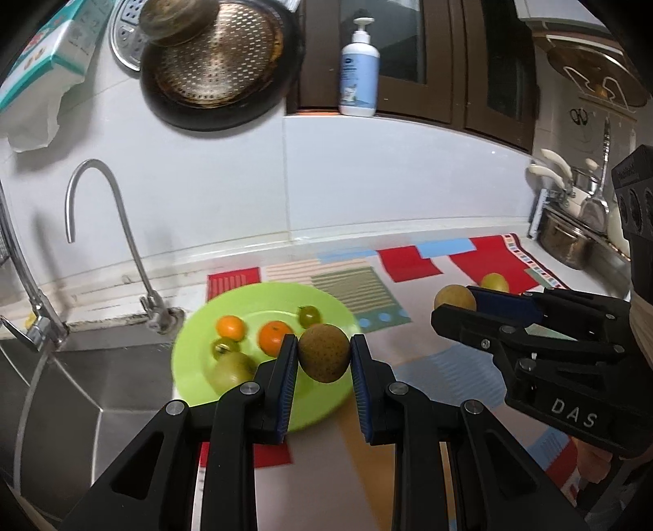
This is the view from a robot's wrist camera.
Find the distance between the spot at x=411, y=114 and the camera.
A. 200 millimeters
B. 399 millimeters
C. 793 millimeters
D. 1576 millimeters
B
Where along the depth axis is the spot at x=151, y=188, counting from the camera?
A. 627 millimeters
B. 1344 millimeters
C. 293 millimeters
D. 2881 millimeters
C
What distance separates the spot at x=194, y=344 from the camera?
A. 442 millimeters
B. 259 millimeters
B
